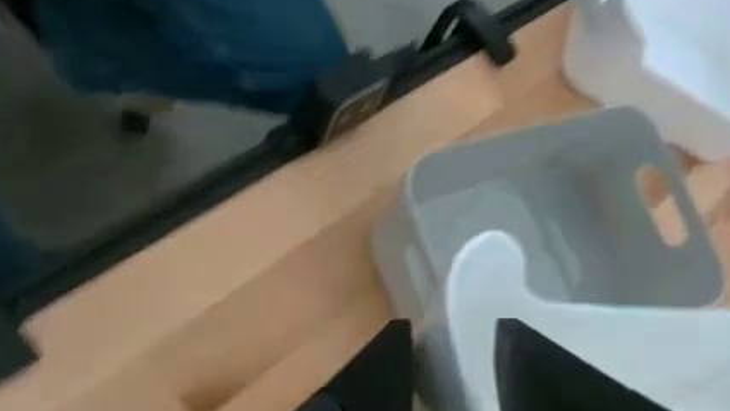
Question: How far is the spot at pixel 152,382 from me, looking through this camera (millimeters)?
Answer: I'd say 281 millimeters.

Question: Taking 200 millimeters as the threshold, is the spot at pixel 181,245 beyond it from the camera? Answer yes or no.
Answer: Yes

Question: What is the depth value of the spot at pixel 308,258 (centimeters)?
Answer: Its depth is about 33.1 centimeters.

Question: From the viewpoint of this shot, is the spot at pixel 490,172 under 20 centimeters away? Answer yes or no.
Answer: No

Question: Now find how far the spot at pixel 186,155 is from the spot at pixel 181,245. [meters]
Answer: 0.823 meters

